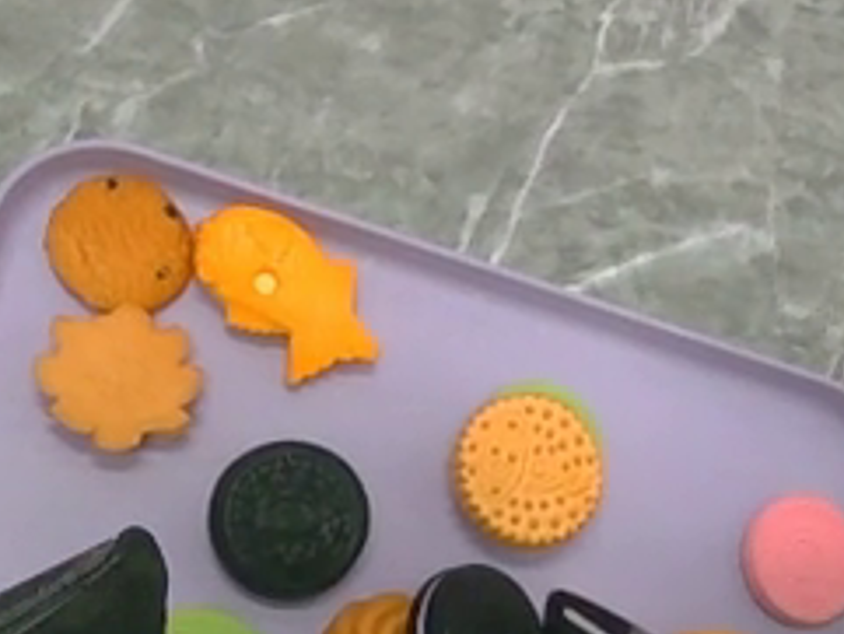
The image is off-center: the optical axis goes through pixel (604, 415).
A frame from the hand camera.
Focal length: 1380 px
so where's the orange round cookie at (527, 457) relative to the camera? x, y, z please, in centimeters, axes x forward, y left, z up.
42.3, 2.4, -1.3
